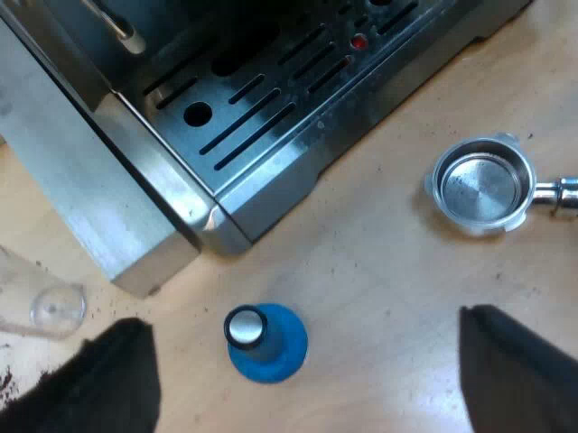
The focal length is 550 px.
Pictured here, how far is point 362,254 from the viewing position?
37.2cm

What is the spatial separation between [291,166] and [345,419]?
0.16 m

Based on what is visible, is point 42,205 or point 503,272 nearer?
point 503,272

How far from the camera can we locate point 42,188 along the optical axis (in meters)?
0.36

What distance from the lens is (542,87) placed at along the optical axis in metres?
0.40

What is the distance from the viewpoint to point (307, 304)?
0.36 meters

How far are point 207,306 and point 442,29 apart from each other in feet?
0.80

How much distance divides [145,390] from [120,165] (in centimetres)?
27.4

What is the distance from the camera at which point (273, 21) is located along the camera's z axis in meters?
0.38

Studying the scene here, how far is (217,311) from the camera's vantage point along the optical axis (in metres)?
0.37

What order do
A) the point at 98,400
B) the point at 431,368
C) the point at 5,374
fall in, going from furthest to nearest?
1. the point at 5,374
2. the point at 431,368
3. the point at 98,400

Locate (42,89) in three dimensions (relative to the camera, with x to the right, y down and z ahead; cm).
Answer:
(-17.8, -9.9, 38.7)

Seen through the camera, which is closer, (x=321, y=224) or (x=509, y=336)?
(x=509, y=336)

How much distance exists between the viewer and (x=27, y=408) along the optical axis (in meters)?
0.08

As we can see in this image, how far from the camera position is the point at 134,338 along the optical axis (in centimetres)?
10.2

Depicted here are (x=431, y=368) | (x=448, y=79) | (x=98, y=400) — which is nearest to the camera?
(x=98, y=400)

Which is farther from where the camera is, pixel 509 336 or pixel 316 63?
pixel 316 63

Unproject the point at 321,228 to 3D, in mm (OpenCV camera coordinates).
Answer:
(17, -1, 382)

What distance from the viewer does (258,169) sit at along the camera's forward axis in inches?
13.45

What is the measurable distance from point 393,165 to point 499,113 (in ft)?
0.28

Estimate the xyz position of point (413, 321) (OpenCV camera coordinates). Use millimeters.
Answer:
(75, 59, 352)

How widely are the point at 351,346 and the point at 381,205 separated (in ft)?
0.33

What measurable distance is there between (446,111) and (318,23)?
112mm
